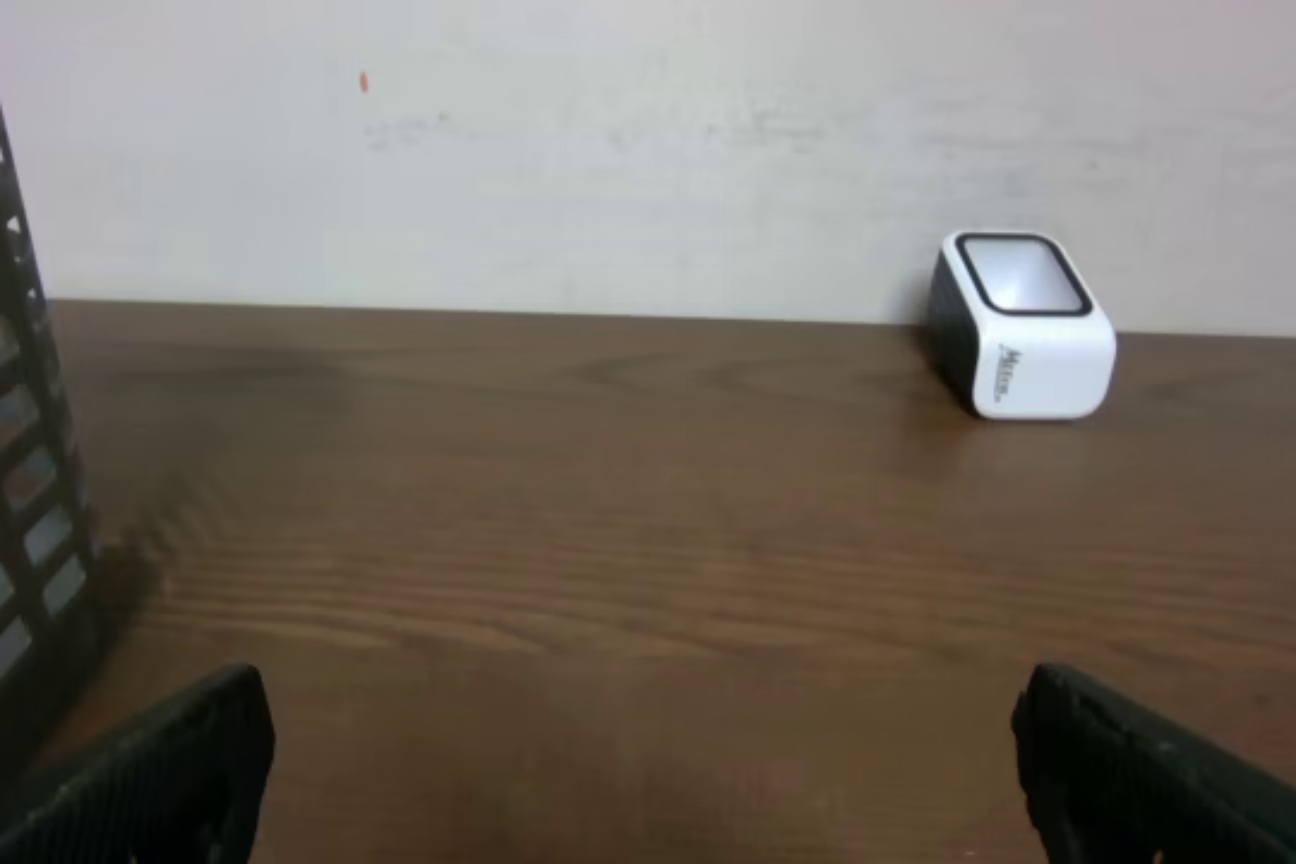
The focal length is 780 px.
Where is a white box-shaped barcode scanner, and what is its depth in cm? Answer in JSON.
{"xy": [1021, 325], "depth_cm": 46.3}
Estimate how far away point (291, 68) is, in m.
0.531
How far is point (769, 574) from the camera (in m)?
0.363
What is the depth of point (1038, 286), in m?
0.490
